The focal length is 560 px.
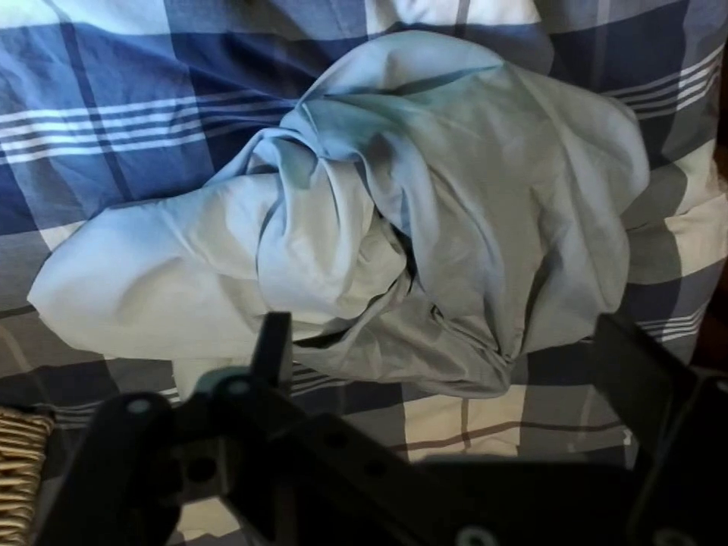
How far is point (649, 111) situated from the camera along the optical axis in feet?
1.68

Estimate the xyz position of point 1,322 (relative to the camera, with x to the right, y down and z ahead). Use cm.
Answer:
(-33.5, 4.6, 49.6)

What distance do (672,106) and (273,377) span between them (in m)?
0.52

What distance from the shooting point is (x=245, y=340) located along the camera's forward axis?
1.598 feet

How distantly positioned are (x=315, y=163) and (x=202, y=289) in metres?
0.16

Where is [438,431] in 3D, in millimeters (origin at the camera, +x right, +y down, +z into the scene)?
(95, 203, 720)

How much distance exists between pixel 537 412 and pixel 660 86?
1.370 feet

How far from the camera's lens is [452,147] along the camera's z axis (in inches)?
15.28

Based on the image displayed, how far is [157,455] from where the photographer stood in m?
0.10

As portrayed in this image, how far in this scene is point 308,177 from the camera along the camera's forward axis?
0.40 meters

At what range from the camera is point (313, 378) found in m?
0.62

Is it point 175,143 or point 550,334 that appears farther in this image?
point 550,334

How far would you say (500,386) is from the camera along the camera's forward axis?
22.19 inches

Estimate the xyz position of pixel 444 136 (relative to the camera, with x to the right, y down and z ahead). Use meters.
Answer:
(0.055, -0.093, 0.385)

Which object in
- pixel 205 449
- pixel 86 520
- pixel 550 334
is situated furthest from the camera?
pixel 550 334

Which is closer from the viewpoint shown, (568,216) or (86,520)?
(86,520)

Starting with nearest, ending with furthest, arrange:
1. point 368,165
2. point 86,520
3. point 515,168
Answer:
point 86,520
point 368,165
point 515,168

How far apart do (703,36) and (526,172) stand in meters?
0.20

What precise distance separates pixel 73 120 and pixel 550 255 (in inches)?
16.72

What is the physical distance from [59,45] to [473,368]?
17.24 inches

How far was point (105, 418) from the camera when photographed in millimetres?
102

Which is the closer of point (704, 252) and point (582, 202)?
point (582, 202)

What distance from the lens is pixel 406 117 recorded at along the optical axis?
1.247ft
